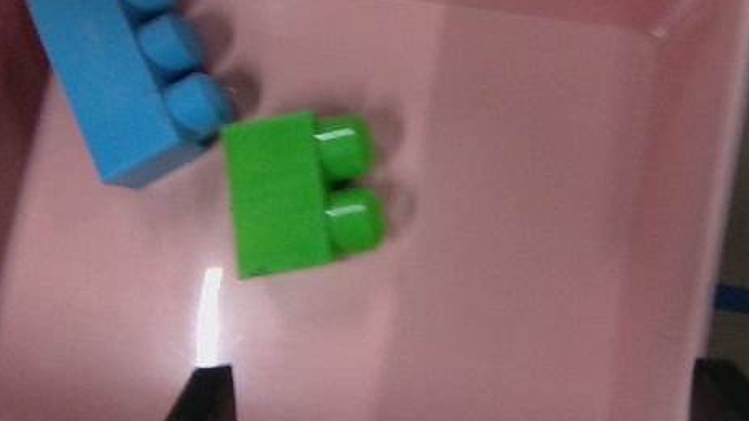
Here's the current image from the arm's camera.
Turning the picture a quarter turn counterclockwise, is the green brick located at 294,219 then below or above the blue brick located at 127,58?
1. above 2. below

1. above

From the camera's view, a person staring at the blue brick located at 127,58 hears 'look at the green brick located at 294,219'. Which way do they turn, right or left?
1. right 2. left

1. right

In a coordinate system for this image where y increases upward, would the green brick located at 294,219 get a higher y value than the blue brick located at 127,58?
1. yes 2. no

2. no

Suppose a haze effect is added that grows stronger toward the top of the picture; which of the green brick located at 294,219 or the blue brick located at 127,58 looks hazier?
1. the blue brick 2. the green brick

1. the blue brick

